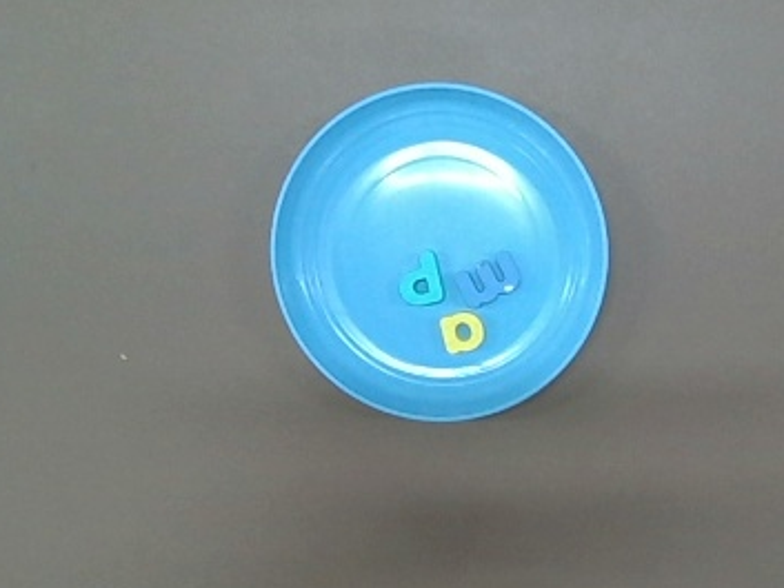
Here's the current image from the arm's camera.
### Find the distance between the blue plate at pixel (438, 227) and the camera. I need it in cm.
Roughly 51.8 centimeters.

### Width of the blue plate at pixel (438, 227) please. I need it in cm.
19.6 centimeters

